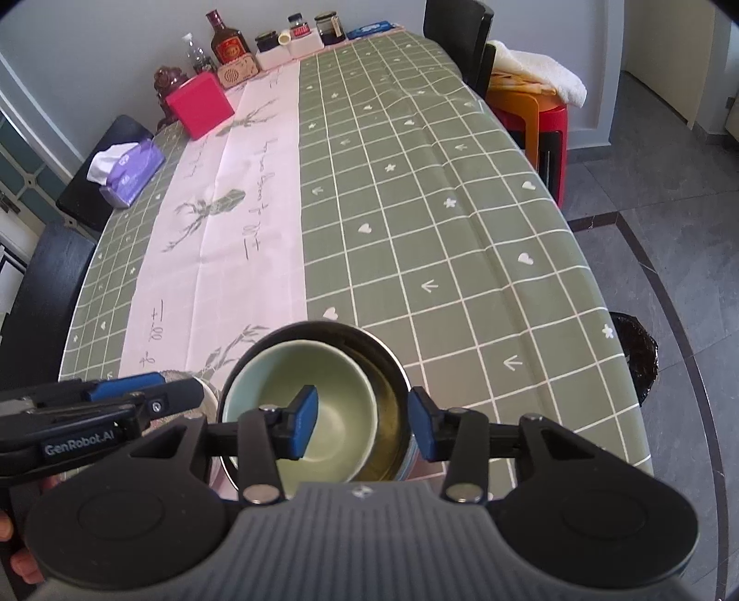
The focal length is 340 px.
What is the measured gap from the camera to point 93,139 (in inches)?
34.42

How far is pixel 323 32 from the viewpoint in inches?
28.76

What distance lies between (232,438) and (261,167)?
0.503 metres

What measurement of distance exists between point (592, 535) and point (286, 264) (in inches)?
14.84

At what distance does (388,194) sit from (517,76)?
2.206ft

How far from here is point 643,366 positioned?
638 mm

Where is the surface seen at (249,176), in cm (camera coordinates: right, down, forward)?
(-18.2, -21.3, 49.7)

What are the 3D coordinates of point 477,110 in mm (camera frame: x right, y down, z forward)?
(167, -296, 429)

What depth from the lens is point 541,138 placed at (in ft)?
2.676

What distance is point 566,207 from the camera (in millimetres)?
1162

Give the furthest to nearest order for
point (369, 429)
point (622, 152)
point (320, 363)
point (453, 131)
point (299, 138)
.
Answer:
1. point (622, 152)
2. point (299, 138)
3. point (453, 131)
4. point (320, 363)
5. point (369, 429)

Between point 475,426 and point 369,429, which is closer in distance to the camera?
point 475,426

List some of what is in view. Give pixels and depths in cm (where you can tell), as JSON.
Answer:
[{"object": "pale green bowl", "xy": [323, 393]}, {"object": "metal bowl", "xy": [388, 370], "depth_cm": 19.6}, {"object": "red stool", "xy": [554, 125], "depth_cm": 77.5}]

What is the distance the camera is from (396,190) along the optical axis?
39.3cm

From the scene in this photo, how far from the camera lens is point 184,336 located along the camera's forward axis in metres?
0.377

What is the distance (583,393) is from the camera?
23.3cm

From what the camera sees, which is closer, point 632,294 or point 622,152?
point 632,294

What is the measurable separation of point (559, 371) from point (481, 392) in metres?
0.069
